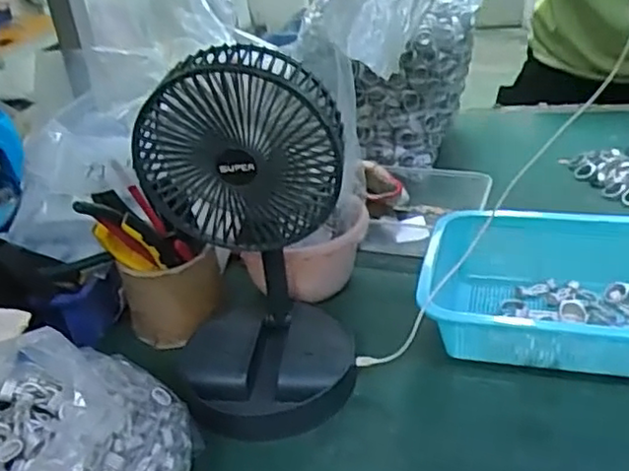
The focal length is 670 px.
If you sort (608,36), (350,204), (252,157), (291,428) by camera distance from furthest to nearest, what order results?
(608,36) > (350,204) > (291,428) > (252,157)

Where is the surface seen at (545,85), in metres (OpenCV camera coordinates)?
(0.456, -0.296, 1.313)

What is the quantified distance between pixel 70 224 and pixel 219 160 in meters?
0.29

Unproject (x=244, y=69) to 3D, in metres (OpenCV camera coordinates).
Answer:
(-0.046, -0.109, 0.437)

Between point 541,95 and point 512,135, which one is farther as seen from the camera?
point 541,95

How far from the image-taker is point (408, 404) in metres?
0.57

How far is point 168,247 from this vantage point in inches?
24.94

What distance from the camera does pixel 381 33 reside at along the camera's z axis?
1.150 feet

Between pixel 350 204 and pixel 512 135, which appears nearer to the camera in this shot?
pixel 350 204

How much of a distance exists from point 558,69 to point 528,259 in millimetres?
705

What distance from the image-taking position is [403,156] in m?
0.93

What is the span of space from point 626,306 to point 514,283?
0.11 m

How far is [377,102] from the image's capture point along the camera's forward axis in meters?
0.91

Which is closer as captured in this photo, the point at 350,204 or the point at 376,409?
the point at 376,409

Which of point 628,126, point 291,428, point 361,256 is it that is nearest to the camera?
point 291,428

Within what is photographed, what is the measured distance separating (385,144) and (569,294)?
35.0 centimetres

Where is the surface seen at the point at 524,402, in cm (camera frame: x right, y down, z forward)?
(18.1, 14.4, 57.4)

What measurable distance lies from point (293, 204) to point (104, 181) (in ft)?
0.69

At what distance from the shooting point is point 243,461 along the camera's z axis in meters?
0.55

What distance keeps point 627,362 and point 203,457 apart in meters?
0.37

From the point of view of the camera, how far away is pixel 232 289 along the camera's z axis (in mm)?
759

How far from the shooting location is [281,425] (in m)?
0.57

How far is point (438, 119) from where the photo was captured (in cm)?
95.3
